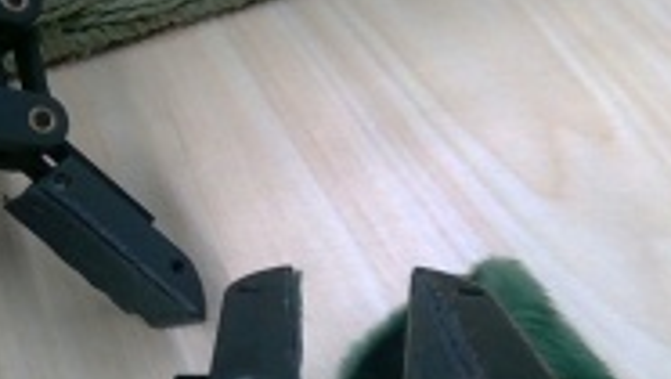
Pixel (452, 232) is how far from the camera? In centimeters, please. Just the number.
18.2

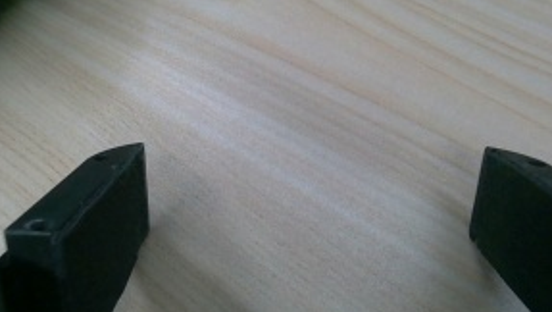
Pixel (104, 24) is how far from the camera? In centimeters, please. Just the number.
13.3

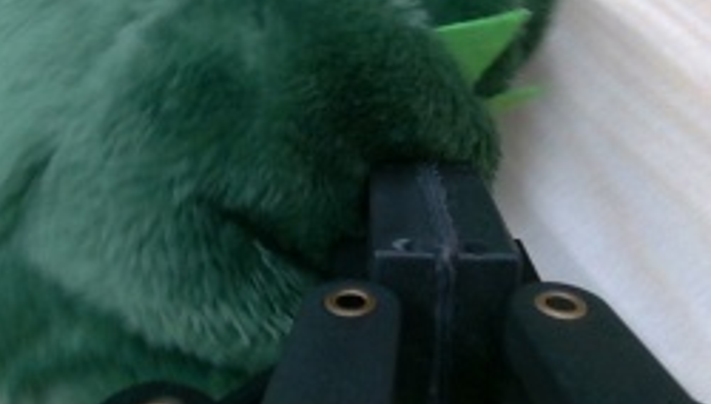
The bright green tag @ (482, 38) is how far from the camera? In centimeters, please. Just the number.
11.1

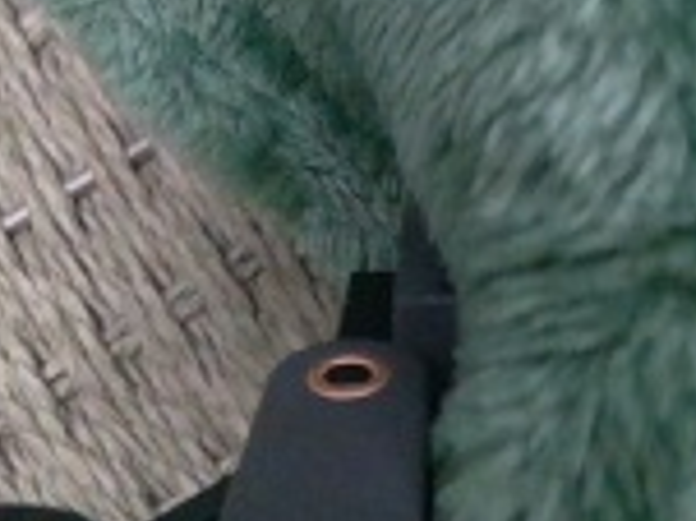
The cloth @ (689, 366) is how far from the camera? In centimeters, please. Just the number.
6.0

